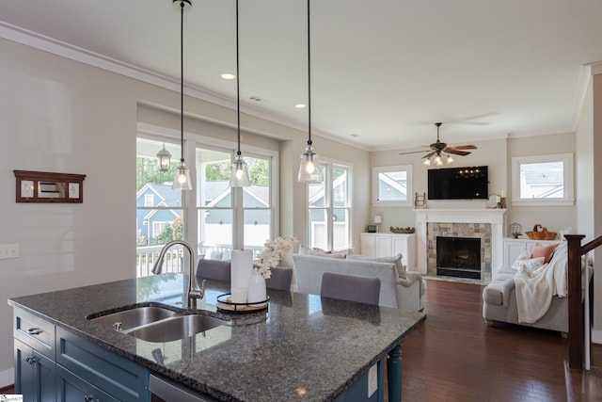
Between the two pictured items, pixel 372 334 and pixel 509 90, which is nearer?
pixel 372 334

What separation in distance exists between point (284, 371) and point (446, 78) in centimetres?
380

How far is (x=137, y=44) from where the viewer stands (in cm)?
324

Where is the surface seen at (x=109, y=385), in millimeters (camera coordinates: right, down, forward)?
(-834, 803, 1612)

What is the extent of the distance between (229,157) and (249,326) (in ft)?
13.1

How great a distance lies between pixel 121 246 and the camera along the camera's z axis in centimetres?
373

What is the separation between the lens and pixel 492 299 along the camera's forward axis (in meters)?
4.40

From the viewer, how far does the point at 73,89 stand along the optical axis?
3.37m

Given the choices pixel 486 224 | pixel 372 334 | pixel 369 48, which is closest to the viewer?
pixel 372 334

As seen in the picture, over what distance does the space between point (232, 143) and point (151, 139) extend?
4.23 feet

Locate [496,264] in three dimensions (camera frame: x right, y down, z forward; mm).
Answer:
(3723, 1202, 7062)

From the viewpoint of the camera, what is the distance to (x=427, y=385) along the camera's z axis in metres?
2.99

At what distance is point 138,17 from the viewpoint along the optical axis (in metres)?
2.77

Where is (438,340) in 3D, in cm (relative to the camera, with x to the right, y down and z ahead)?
(149, 151, 401)

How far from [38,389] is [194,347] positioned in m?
1.28

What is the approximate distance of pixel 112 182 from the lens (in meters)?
3.66

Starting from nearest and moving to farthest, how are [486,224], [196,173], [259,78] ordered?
[259,78], [196,173], [486,224]

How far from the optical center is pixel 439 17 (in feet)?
9.19

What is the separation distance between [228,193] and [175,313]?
3491 mm

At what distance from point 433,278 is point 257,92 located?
17.3ft

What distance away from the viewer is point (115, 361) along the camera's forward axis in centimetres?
158

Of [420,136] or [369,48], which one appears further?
[420,136]
